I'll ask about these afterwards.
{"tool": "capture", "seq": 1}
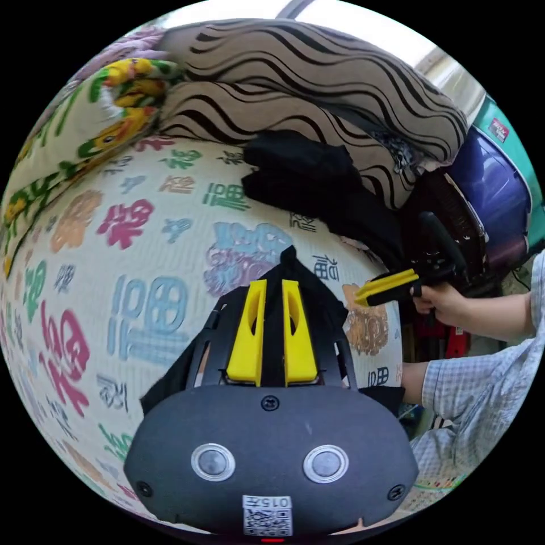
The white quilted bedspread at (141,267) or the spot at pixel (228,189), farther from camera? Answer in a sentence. From the camera's viewpoint, the farther of the white quilted bedspread at (141,267) and the spot at pixel (228,189) is the spot at pixel (228,189).
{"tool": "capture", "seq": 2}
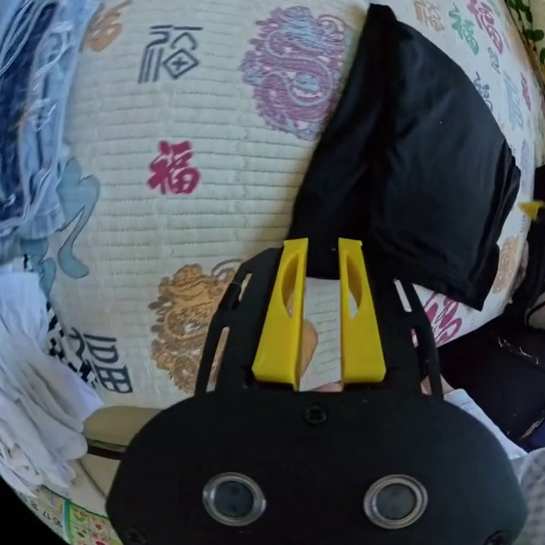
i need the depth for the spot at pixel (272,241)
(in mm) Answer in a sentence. Looking through the camera, the spot at pixel (272,241) is about 256 mm away.
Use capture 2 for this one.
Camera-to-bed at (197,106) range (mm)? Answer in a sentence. The estimated depth of the bed at (197,106) from the camera is 186 mm.
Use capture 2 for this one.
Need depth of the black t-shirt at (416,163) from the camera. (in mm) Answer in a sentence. The z-distance from the camera to the black t-shirt at (416,163) is 234 mm.
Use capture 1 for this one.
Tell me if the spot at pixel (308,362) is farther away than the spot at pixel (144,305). no
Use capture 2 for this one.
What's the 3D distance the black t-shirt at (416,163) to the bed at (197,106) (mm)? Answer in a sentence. The segment joining the black t-shirt at (416,163) and the bed at (197,106) has a length of 275 mm.
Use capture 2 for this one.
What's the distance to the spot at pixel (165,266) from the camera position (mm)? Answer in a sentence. From where the picture was taken, the spot at pixel (165,266) is about 237 mm away.
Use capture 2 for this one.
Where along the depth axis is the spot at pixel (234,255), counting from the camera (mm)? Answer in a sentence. The distance between the lens and the spot at pixel (234,255) is 252 mm.
